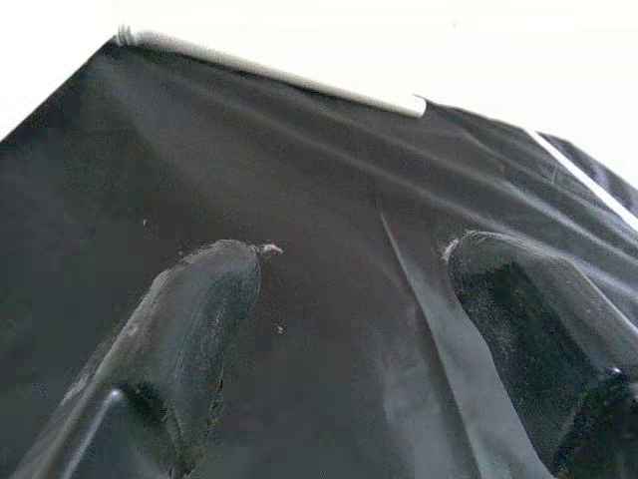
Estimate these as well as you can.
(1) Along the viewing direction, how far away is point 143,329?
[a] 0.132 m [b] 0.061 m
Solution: b
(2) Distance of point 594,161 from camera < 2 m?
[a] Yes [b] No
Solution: a
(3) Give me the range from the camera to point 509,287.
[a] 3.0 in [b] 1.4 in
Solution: a
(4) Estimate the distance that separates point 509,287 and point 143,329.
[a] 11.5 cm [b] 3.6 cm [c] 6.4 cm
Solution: c
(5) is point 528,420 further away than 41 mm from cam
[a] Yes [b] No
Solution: a
